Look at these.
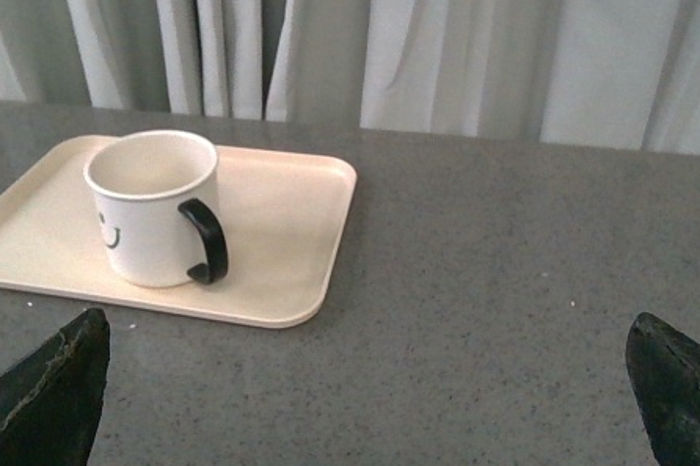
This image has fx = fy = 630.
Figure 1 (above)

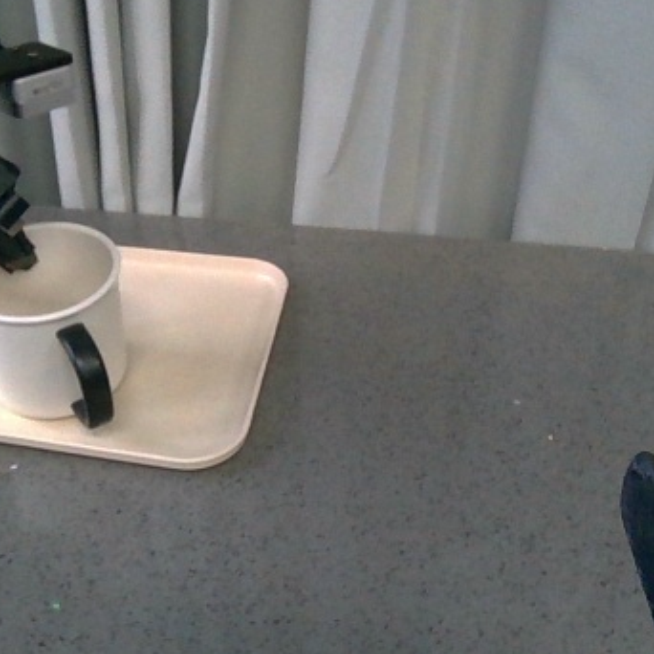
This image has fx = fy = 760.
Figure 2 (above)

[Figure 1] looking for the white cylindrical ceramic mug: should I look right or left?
Left.
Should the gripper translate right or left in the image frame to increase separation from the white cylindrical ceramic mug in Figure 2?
Right.
